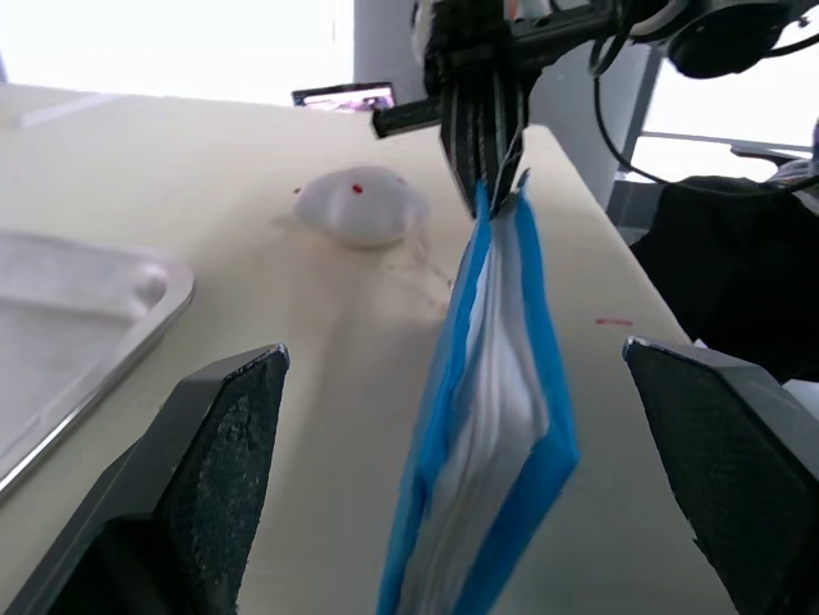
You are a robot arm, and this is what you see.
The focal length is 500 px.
The estimated width of the white plush toy located at 362,205 is 7.3 cm.
The distance from the camera to the white plush toy located at 362,205 is 32.3 cm.
